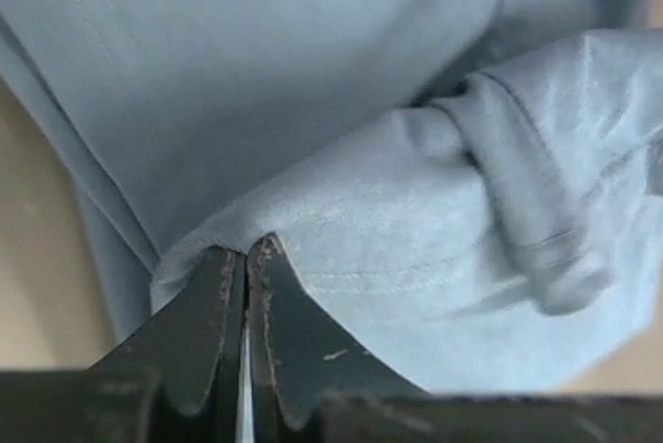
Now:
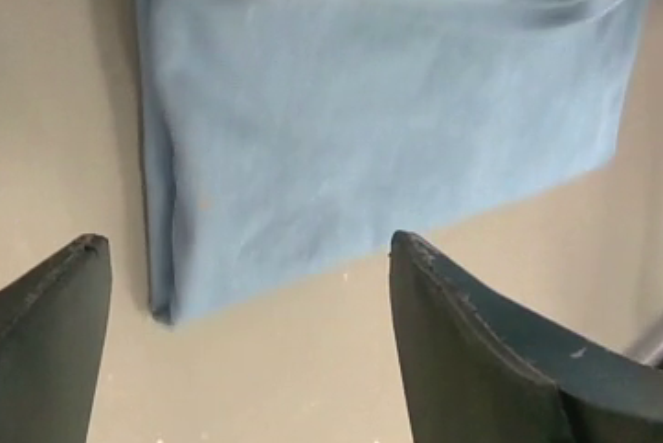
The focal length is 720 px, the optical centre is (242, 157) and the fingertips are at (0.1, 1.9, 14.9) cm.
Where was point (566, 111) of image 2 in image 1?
[599, 310]
